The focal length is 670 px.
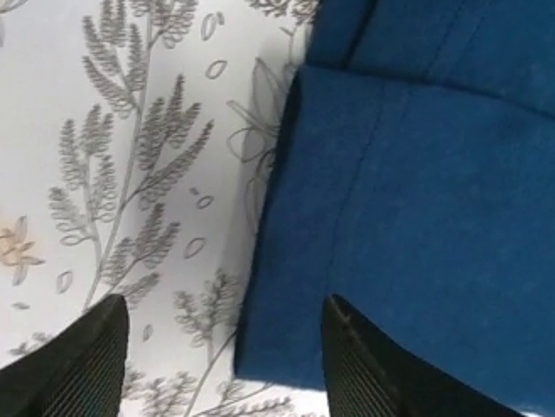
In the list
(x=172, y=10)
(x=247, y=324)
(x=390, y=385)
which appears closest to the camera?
(x=390, y=385)

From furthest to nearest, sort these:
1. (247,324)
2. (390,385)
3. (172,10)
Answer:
(247,324), (172,10), (390,385)

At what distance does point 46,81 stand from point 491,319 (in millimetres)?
136

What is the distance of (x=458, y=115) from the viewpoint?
0.170m

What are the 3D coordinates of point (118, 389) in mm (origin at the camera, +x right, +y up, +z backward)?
(-32, -37, -131)

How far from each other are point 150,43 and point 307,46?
0.126ft

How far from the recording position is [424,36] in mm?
163

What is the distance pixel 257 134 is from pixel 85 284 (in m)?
0.062

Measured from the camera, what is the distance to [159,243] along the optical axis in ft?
0.579

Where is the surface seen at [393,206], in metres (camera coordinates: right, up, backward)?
(0.030, 0.000, -0.174)

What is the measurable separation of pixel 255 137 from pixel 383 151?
0.032 meters

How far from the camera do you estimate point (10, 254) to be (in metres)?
0.172

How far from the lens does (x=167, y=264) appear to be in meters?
0.179

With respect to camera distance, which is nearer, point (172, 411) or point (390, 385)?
point (390, 385)

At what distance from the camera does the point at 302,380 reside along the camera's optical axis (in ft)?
0.624

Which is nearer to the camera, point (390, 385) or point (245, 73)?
point (390, 385)

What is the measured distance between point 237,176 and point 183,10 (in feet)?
0.142

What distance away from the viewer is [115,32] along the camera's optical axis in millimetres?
158

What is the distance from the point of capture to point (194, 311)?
0.184m

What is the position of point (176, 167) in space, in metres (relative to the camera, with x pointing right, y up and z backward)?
(-0.026, 0.010, -0.170)

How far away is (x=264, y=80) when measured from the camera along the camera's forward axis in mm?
166

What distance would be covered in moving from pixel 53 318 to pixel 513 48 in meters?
0.140

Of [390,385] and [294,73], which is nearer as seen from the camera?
[390,385]
